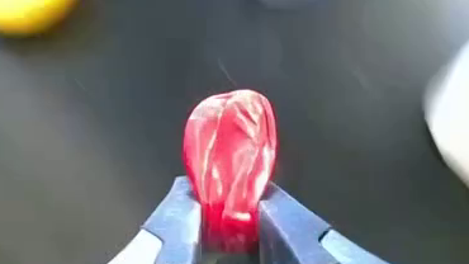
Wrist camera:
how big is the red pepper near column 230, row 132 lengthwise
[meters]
0.040m
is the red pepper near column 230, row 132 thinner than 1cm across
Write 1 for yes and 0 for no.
0
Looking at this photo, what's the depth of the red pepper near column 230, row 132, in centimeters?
10.2cm
